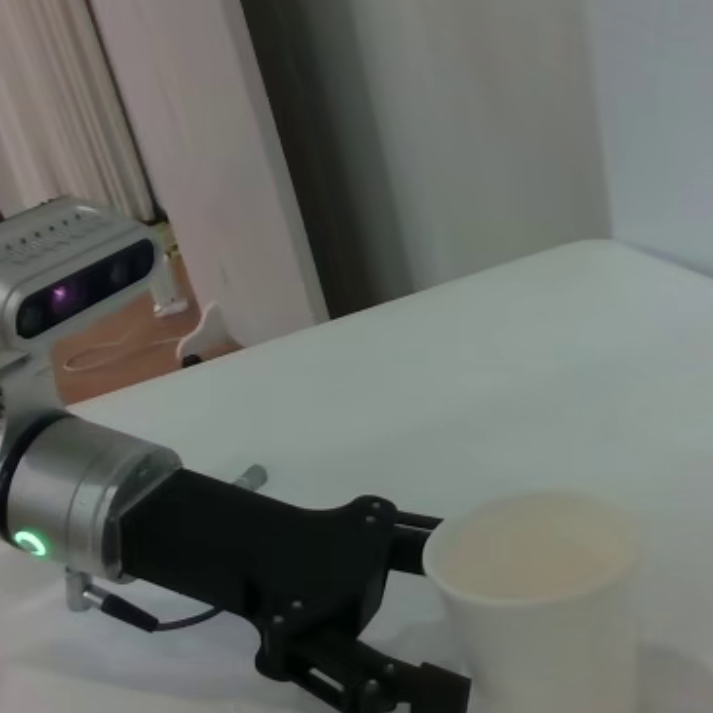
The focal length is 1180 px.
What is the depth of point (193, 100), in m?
2.00
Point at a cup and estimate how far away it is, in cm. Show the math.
Position in the image: (534, 573)
Edges: (457, 635), (635, 632)
Size in the image = sqrt((635 - 457)^2 + (635 - 632)^2) = 178 px
True size: about 6.0 cm
Depth = focal length * true size / size in the image = 1180 * 6.0 / 178 = 39.8 cm
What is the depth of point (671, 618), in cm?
49.3
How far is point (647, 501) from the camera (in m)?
0.58
